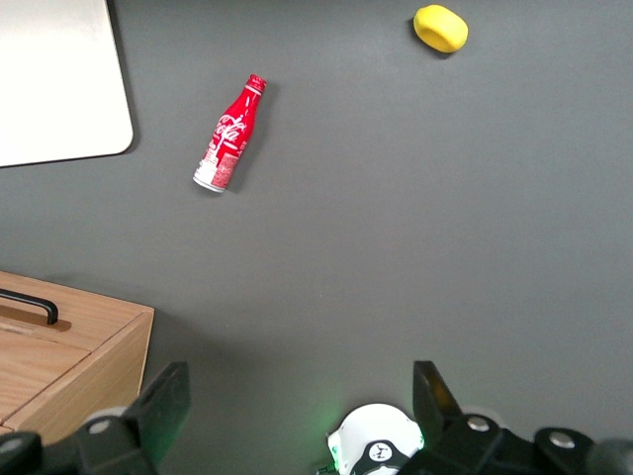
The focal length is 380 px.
Actual length of the bottle at 233,129, please.
=> approximately 0.190m
In this image, is the bottle at 233,129 narrower than 0.041m? (Y/N)
=> N
Can you tell how far the bottle at 233,129 is from the camera?
=> approximately 0.583m
